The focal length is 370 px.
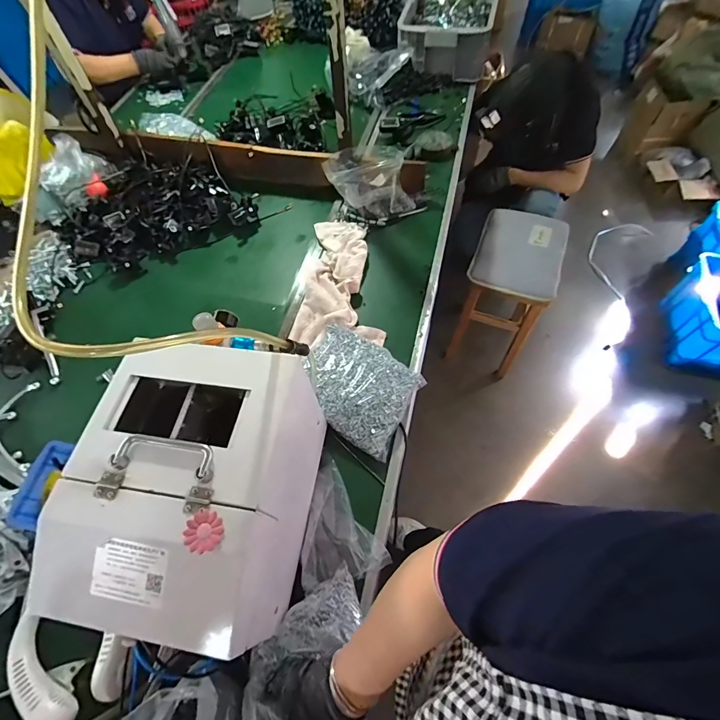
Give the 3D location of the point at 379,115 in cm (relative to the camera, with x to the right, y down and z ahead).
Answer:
(6.4, -78.1, 119.7)

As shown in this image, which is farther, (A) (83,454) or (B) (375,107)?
(B) (375,107)

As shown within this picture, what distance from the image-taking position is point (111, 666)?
1.656ft

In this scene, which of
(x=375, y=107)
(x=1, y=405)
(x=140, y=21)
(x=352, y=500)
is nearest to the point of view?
(x=352, y=500)

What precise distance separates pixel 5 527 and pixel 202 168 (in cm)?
89.4

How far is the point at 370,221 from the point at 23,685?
1.020 m

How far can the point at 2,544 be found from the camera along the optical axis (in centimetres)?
60.1

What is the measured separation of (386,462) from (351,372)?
0.173 meters

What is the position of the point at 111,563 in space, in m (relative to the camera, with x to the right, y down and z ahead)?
(-0.253, 0.207, 0.382)

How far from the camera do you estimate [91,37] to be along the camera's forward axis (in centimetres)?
120.0

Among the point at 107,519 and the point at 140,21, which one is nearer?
the point at 107,519

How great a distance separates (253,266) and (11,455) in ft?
1.944

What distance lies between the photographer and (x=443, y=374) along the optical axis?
1.470 meters

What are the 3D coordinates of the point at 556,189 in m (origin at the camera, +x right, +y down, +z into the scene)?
(0.708, -0.616, 1.352)

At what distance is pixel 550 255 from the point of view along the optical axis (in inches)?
44.89

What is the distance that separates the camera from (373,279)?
86.5cm

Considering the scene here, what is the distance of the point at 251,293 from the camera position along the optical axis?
0.847 metres

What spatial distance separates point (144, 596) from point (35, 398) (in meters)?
0.598

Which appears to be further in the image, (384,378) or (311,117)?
(311,117)

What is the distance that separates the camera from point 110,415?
1.472 ft

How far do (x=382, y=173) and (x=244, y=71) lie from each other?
876 millimetres

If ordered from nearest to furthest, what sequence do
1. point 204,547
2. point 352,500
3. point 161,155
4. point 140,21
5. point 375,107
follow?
point 204,547, point 352,500, point 161,155, point 375,107, point 140,21

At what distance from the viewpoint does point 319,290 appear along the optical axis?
0.803 meters
